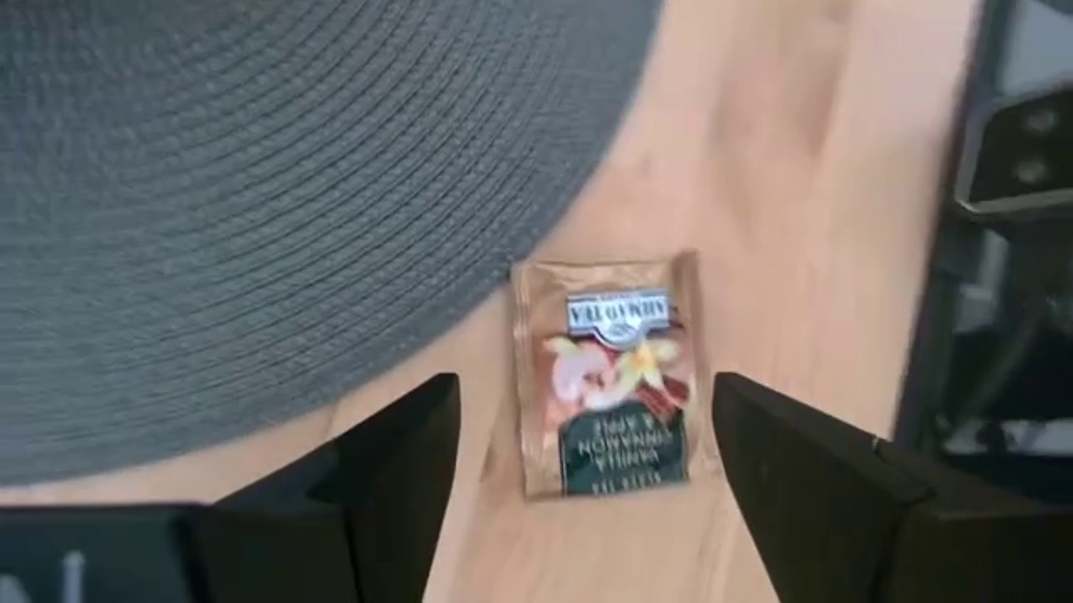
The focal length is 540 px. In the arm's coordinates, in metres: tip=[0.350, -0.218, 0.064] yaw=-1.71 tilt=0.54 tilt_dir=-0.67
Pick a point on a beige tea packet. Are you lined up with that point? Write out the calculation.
Beige tea packet: at (607, 394)
Where the gripper would land: (517, 389)
Offset right in the image ≈ 0.028 m
Offset up in the image ≈ -0.001 m
Image right, in the arm's axes = (cos(yaw), sin(yaw)) = (cos(-1.71), sin(-1.71)) = (-0.139, -0.990)
Image up, in the arm's axes = (-sin(yaw), cos(yaw)) = (0.990, -0.139)
Move = offset right × image right + offset up × image up = 0.028 × (-0.139, -0.990) + (-0.001) × (0.990, -0.139) = (-0.005, -0.028) m
Target = tip + move = (0.350, -0.218) + (-0.005, -0.028) = (0.345, -0.246) m
Distance to move = √((-0.005)² + (-0.028)²) = 0.028 m
Lined up (within 0.02 m)? 0.028 ≥ 0.02, so no
